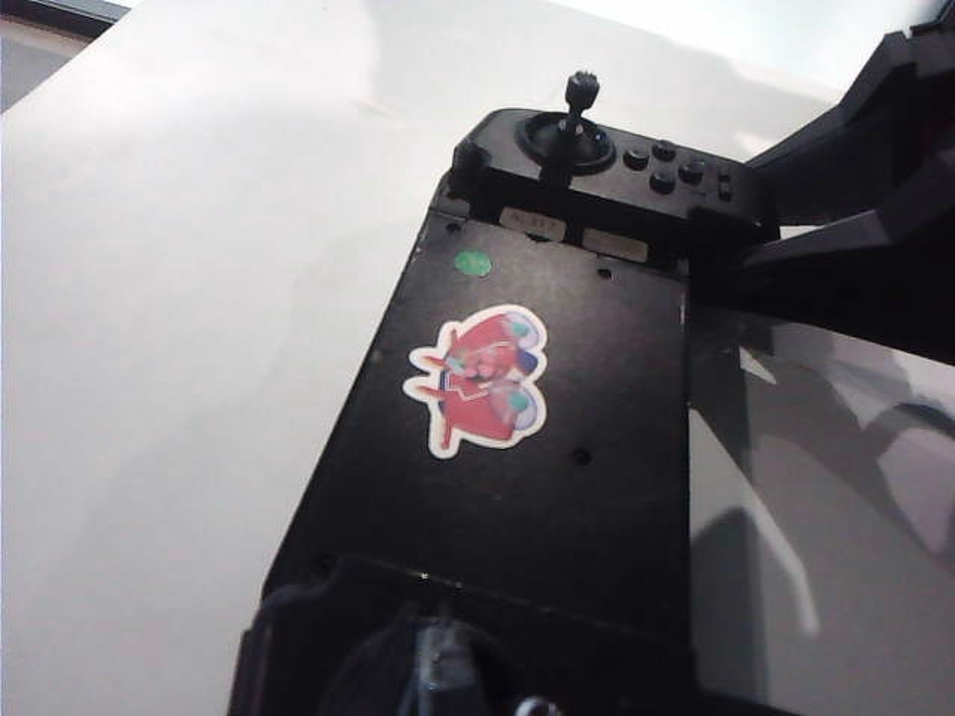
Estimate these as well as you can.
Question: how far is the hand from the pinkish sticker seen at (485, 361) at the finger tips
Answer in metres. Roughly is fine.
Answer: I estimate 0.08 metres.

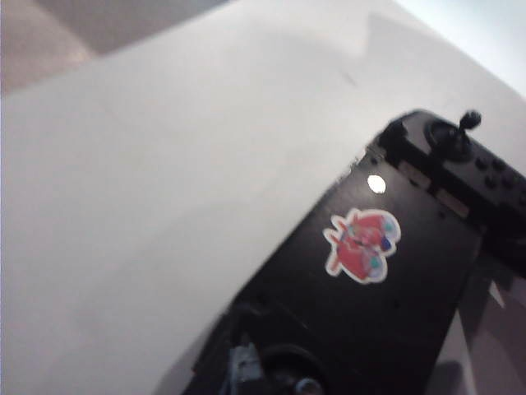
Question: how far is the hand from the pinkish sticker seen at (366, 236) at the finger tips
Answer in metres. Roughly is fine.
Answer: I estimate 0.10 metres.

